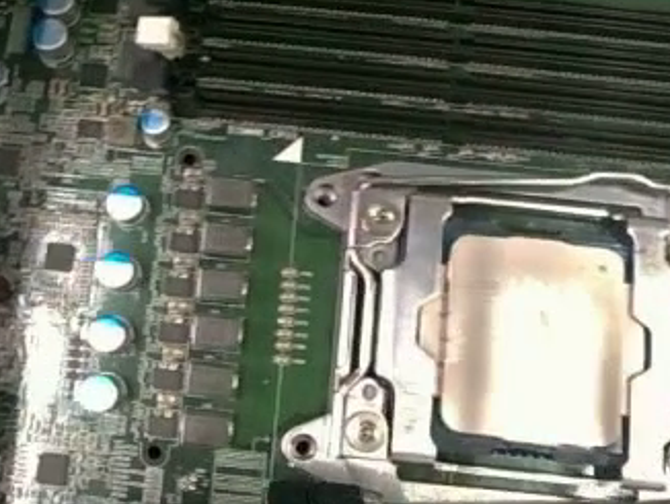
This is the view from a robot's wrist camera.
The picture puts the spot at [373, 40] at a depth of 19.4 cm.
The segment joining the spot at [251, 439] and the spot at [397, 268] has a length of 5.0 cm.
The camera sees the spot at [116, 406] at a depth of 17.7 cm.
In the real scene, the spot at [373, 40] and the spot at [116, 406] are separated by 10.3 cm, point to point.
In this image, the depth of the spot at [397, 268] is roughly 18.5 cm.
The depth of the spot at [66, 305] is 18.1 cm.
